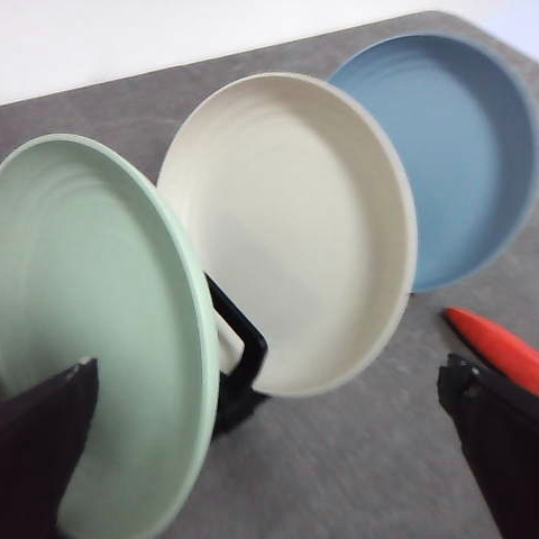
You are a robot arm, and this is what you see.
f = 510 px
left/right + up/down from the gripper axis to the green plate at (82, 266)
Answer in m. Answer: left 0.099, down 0.020
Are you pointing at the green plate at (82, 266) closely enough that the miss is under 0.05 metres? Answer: Nope.
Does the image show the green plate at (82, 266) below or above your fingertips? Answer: Above.
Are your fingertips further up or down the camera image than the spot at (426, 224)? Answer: Down.
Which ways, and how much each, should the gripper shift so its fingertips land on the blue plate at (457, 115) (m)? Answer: right 0.144, up 0.046, forward 0.300
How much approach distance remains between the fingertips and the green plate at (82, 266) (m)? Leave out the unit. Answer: 0.137
